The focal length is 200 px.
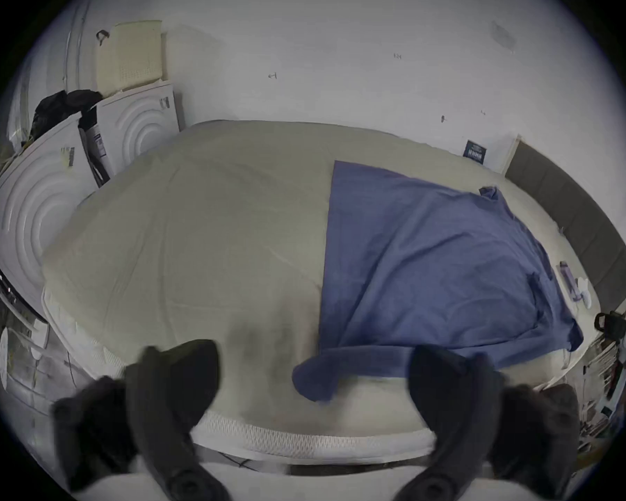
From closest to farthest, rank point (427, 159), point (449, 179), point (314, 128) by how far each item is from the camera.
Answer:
1. point (449, 179)
2. point (427, 159)
3. point (314, 128)

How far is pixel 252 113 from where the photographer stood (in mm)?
945

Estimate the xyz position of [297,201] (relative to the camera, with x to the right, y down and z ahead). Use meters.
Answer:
(-0.026, -0.085, 0.333)

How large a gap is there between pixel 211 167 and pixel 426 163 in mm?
692

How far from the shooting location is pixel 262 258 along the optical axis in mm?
246

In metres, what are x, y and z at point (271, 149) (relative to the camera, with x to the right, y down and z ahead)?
(-0.120, -0.292, 0.517)

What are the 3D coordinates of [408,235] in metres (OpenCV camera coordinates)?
(0.144, -0.023, 0.273)

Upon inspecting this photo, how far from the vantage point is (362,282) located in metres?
0.23

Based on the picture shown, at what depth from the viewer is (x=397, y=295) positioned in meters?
0.21

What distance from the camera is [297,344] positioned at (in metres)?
0.18

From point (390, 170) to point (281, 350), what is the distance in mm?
482

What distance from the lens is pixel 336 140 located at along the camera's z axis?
0.64 metres

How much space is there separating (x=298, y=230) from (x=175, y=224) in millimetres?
213

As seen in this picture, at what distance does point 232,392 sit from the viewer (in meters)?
0.14

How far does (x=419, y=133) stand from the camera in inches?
36.03

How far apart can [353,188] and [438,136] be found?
1.02 m

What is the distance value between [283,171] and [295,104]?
802 mm

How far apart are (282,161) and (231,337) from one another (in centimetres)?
41.1

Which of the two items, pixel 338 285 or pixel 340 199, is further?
pixel 340 199

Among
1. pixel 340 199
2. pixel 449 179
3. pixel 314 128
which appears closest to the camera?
pixel 340 199

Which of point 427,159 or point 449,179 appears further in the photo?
point 427,159

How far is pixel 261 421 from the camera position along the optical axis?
5.05 inches

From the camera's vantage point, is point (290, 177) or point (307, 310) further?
point (290, 177)
